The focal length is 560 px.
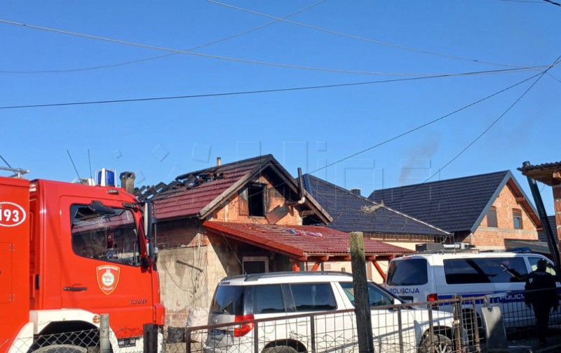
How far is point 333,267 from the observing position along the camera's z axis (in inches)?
754

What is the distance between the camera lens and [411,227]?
24.5 meters

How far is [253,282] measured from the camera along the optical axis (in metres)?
8.79

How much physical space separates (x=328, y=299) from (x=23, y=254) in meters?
4.68

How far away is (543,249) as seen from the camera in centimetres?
2297

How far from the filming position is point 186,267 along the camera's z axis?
16078 millimetres

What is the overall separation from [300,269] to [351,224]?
808 cm

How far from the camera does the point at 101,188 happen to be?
322 inches

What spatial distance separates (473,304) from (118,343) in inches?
203

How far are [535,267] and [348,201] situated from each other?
13.0 m

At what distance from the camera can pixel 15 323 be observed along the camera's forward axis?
6.59 m

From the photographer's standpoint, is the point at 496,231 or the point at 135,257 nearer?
the point at 135,257

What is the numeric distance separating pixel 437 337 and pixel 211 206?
325 inches

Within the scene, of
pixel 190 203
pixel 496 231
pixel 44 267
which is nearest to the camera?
pixel 44 267

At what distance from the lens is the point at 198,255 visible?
15742 mm

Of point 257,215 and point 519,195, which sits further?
point 519,195

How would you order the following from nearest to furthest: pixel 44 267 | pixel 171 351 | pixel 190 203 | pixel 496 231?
pixel 44 267 → pixel 171 351 → pixel 190 203 → pixel 496 231

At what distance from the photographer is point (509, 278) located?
13.2 metres

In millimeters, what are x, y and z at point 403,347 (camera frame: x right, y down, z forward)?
(1739, 2408, 7934)

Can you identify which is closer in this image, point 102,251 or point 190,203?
point 102,251

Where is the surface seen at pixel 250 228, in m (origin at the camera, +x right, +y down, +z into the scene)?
(-0.85, 1.48, 16.03)

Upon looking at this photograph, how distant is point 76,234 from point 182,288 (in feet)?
29.7

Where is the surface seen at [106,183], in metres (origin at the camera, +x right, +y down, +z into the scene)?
(-2.64, 0.11, 8.54)
